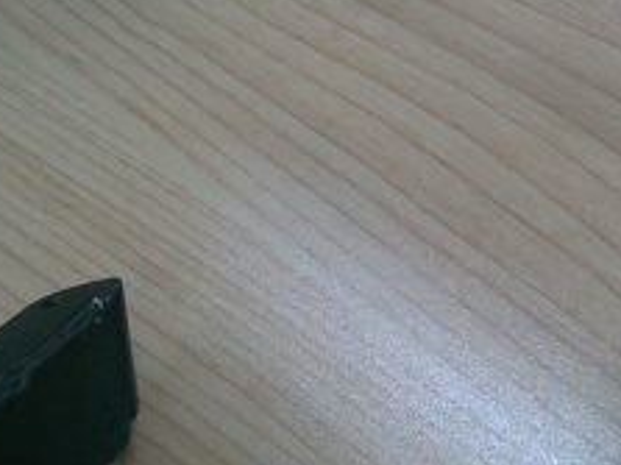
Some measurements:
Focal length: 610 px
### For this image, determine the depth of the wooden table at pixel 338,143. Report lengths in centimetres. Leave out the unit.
12.3

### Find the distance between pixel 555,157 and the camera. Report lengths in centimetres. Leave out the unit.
11.6

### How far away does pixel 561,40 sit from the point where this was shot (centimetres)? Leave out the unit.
13.1

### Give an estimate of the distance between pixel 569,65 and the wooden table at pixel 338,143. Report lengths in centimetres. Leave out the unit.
5.4

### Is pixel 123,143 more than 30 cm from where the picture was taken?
nope

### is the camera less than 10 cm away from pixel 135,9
nope

